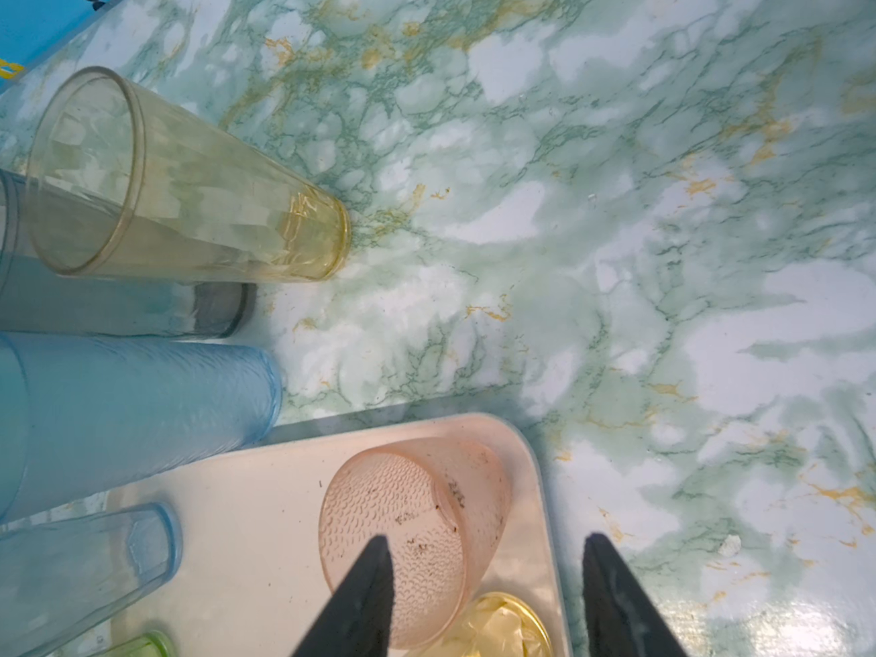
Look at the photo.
Is the tall amber faceted tumbler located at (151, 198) small enough across to fit between gripper fingers set to 100 millimeters? Return a boolean.
True
Does the cream-white plastic tray located at (237, 608) lie closer to the camera than the tall amber faceted tumbler, or farther from it?
farther
On the screen, to get to the cream-white plastic tray located at (237, 608), which vertical direction does the tall amber faceted tumbler need to take?
down
